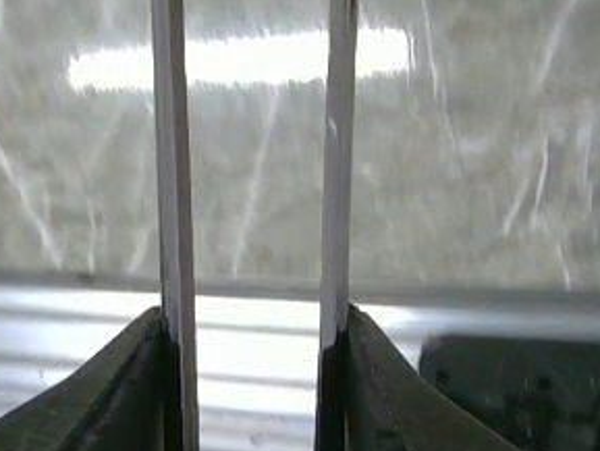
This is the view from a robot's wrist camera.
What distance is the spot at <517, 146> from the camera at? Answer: Around 29.4 cm.
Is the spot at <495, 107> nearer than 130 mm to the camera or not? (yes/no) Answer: No.
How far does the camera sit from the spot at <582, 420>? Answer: Around 32.6 cm.
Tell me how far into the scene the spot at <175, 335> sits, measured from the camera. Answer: Around 13.4 cm.
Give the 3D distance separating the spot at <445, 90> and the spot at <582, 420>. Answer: Around 14.3 cm.
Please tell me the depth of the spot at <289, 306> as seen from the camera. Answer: Around 35.8 cm.
